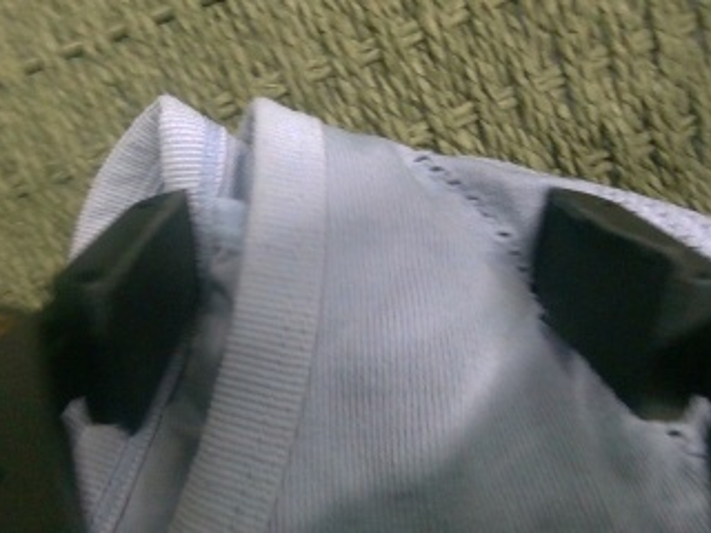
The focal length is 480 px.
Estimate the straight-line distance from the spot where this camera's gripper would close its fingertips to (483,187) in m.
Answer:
0.032

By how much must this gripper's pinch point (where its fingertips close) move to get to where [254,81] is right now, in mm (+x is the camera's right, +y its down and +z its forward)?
(-25, -41, 10)

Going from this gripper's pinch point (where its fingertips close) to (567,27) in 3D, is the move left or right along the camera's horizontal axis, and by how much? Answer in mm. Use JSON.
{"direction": "right", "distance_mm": 54}

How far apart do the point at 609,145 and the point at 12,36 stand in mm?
152

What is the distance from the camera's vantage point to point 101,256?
0.243 feet

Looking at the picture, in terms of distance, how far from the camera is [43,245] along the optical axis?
0.389ft

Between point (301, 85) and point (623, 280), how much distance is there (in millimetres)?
84

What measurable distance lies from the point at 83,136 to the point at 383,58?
3.02 inches

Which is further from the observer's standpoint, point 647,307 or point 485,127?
point 485,127

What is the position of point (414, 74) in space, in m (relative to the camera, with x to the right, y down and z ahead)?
(0.015, -0.048, 0.121)

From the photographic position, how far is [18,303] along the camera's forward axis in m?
0.120

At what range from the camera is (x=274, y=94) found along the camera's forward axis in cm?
11.9

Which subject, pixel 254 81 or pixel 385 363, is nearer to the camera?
pixel 385 363

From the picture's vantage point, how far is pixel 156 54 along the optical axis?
0.114 metres

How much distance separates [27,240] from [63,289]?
66 mm

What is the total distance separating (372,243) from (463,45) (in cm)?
6.0

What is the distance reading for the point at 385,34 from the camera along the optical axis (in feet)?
0.389

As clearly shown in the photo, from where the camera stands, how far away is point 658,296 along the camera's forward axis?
77mm

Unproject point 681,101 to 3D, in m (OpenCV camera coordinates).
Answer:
(0.086, -0.044, 0.130)

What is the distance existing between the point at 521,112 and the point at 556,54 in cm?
1.7

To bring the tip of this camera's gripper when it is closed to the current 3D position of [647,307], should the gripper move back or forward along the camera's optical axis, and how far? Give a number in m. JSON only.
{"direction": "back", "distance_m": 0.028}

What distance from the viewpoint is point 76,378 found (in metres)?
0.070

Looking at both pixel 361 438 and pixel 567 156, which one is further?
pixel 567 156

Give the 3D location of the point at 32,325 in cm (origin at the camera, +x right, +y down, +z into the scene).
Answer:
(-4.5, 0.8, 6.5)

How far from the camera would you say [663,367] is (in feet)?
0.260
